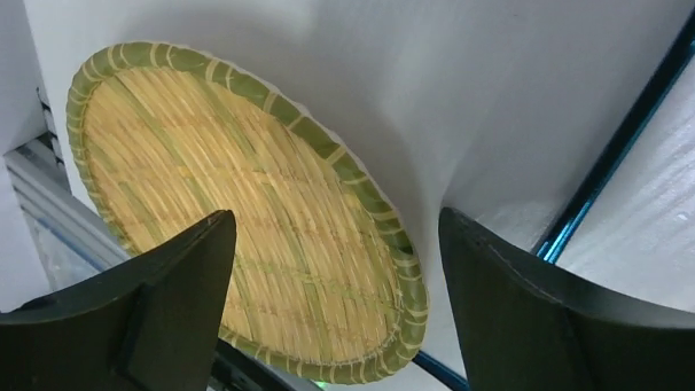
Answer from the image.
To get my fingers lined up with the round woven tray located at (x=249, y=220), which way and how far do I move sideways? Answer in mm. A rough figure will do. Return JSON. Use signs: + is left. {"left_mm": 35}
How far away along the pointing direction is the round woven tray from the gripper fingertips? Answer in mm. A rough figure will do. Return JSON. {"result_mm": 16}
